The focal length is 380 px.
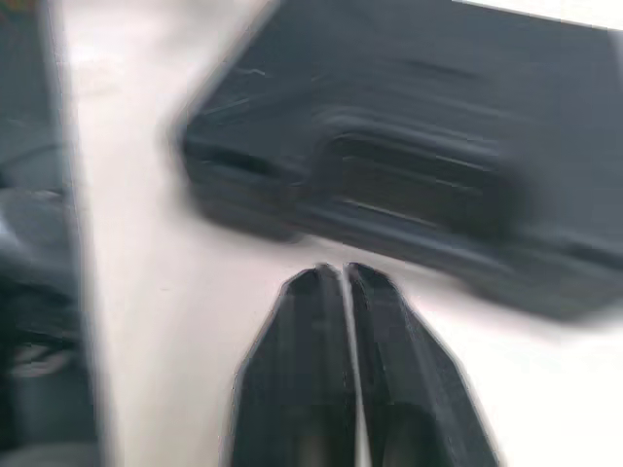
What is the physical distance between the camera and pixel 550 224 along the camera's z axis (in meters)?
0.13

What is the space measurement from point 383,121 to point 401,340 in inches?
4.33

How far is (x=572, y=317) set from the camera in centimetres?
16.4

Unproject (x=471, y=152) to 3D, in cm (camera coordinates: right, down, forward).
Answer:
(6.1, -3.2, 14.5)

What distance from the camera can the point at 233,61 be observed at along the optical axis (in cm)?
17.9

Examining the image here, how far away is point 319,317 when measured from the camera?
69mm

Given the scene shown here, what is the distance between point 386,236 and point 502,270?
0.160 ft

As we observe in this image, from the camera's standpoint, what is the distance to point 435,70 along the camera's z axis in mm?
169

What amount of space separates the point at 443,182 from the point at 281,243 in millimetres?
79

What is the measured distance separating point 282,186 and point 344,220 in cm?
2.9

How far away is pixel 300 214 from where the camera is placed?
16.0cm

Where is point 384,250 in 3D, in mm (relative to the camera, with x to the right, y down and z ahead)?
(30, 7, 162)

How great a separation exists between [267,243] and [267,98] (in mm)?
66

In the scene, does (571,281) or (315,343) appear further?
(571,281)

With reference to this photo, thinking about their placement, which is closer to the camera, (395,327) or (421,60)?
(395,327)

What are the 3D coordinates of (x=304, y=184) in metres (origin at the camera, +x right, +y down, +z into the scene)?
(-0.003, -0.020, 0.151)

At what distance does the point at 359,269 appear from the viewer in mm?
82

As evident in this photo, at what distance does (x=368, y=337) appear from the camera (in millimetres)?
66

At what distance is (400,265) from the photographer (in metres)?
0.18

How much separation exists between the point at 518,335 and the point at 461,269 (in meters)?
0.04

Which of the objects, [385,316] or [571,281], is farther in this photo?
[571,281]
